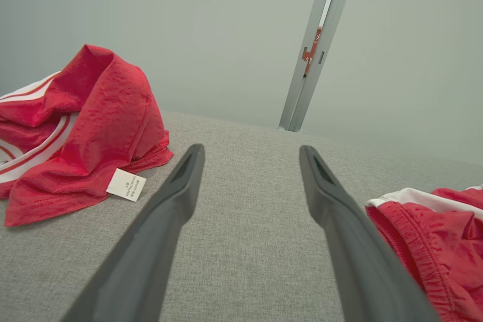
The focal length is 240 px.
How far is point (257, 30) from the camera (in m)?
0.643
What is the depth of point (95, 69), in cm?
21.4
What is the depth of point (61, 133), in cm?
23.4
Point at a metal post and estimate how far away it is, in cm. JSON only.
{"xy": [315, 51], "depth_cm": 67.2}
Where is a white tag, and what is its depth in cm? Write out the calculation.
Location: (127, 185)
Edge pixels: (111, 180), (141, 190)
Span in pixels = √((141 - 111)² + (190 - 180)²) = 32 px
Physical span ≈ 3.2 cm
Distance = focal length · physical span / span in pixels = 240 · 3.2 / 32 = 24.0 cm
